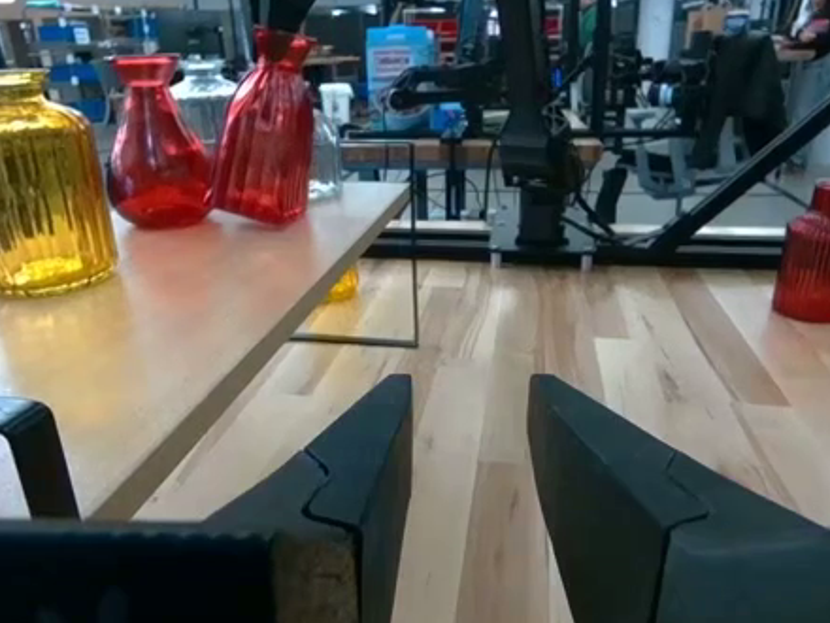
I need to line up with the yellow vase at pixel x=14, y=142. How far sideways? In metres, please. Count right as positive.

-0.178

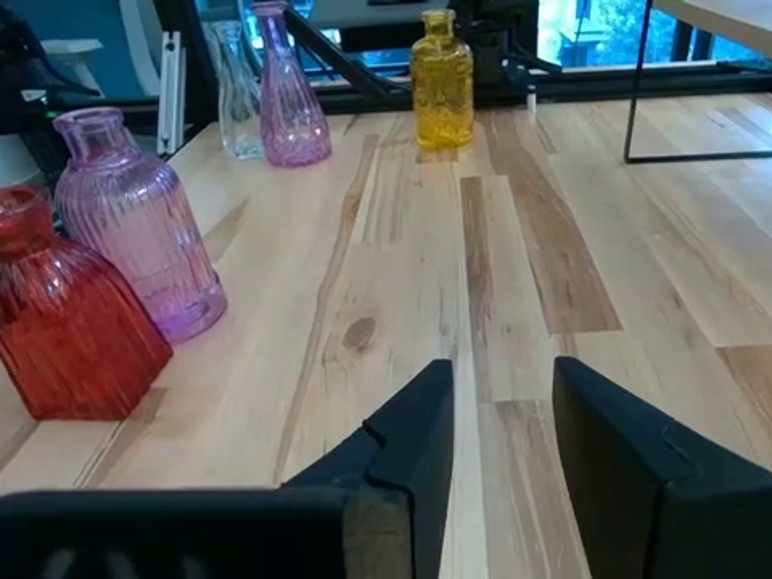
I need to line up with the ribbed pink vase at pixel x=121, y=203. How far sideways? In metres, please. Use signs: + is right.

-0.183

